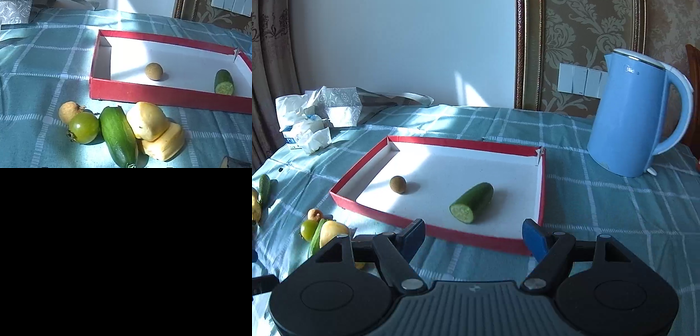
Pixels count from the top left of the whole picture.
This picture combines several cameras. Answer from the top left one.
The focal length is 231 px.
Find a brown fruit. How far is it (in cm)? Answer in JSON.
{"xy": [68, 111], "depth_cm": 26.6}
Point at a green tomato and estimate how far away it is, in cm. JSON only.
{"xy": [84, 128], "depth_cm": 24.4}
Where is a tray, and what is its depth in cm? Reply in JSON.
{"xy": [177, 101], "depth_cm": 31.1}
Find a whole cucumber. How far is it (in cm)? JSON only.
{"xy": [117, 137], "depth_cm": 23.3}
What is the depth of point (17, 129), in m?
0.260
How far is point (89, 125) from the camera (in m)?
0.247
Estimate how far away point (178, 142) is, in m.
0.245
